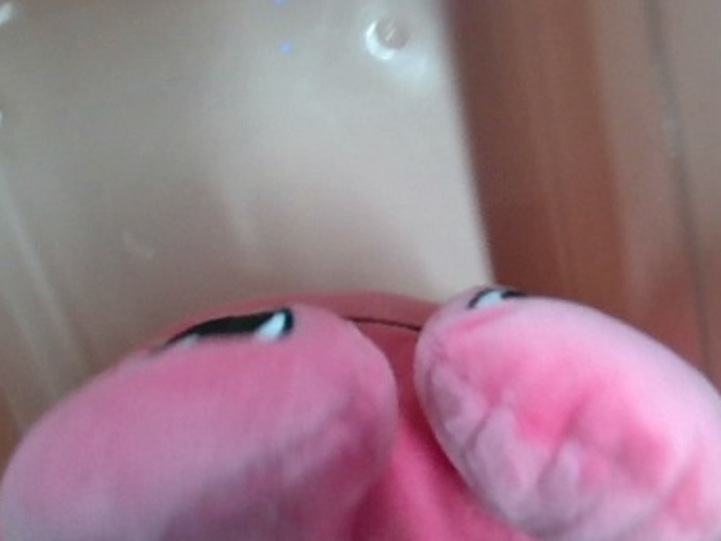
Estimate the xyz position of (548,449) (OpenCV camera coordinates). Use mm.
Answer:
(33, 32, 139)

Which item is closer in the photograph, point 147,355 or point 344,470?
point 344,470

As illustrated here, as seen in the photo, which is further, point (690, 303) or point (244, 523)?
point (690, 303)

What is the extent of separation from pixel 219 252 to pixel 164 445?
127 millimetres

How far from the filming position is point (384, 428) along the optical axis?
149 mm

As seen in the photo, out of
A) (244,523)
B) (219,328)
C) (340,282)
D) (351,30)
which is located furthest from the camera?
(340,282)

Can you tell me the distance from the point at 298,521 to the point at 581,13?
182 mm

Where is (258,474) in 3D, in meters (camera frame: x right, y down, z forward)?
(-0.017, 0.035, 0.142)

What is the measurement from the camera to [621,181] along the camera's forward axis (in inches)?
10.50

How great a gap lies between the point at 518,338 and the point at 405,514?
0.128ft

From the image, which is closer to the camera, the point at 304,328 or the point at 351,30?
the point at 304,328

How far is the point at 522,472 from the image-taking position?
0.14 meters

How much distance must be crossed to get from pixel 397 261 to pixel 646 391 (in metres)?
0.14

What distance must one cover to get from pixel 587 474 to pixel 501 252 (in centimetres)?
14.2

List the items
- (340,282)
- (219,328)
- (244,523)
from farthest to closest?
(340,282)
(219,328)
(244,523)

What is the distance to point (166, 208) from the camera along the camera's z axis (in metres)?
0.26

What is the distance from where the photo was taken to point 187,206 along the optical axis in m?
0.26

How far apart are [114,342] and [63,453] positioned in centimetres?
12.9

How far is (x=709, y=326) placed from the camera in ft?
0.93

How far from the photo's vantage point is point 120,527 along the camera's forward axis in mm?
140

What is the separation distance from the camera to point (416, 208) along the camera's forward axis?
26.6 centimetres

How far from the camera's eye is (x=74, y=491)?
0.14 metres

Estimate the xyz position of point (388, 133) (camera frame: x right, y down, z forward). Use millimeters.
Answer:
(10, -42, 259)
